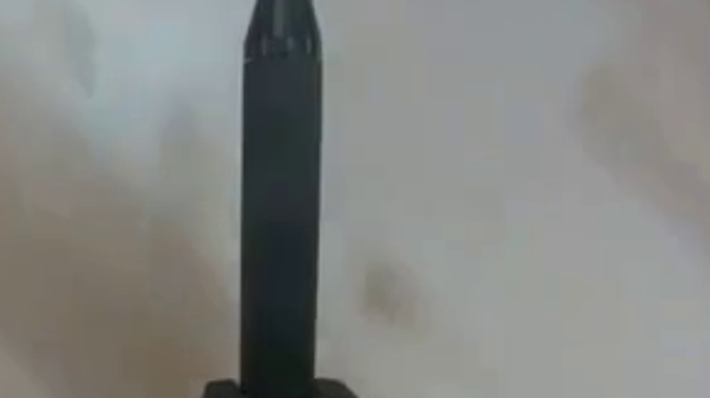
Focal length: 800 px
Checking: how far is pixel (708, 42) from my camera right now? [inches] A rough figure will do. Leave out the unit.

7

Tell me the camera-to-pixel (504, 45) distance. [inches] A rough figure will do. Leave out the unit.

7

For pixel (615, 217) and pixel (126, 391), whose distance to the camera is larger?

pixel (615, 217)

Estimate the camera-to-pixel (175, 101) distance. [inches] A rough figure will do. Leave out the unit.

6

